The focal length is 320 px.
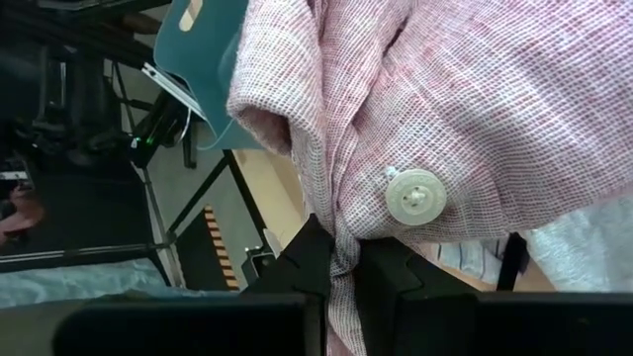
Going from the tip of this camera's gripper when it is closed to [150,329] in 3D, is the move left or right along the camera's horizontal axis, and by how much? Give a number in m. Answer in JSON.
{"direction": "left", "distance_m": 0.029}

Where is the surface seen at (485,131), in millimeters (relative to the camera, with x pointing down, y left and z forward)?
(-13, -45, 87)

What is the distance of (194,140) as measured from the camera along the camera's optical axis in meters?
2.242

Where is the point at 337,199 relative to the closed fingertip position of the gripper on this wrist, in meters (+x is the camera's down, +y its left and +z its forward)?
(-0.012, 0.004, -0.015)

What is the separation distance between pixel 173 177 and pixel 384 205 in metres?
2.607

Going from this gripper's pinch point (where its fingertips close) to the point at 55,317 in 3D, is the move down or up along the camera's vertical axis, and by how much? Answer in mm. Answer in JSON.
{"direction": "down", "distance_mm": 233}

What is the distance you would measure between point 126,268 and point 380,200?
8.079ft

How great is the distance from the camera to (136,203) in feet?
8.449

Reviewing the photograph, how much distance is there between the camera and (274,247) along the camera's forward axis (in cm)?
47.3

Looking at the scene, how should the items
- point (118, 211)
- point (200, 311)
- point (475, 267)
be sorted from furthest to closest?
point (118, 211)
point (475, 267)
point (200, 311)

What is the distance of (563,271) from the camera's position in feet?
0.806

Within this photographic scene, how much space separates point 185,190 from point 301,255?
2.437 meters

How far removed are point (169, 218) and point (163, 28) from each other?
2.169 m

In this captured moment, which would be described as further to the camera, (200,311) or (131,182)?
(131,182)

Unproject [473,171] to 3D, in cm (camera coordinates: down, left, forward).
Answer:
(-0.2, -4.5, 9.2)

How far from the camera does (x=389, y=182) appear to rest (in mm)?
88

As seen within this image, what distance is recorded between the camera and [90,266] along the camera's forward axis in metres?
1.980

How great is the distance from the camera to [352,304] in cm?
9.3

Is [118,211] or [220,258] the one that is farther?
[118,211]

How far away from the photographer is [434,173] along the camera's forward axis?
90mm

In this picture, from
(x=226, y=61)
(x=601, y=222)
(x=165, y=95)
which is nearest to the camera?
(x=601, y=222)

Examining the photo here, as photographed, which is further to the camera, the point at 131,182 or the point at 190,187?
the point at 131,182

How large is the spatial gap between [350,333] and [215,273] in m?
2.040

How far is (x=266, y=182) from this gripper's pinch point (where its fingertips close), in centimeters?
41.0

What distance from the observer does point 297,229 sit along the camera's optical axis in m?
0.459

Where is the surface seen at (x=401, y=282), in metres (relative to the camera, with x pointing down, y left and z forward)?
(0.020, -0.017, 0.063)

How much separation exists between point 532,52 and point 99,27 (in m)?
0.612
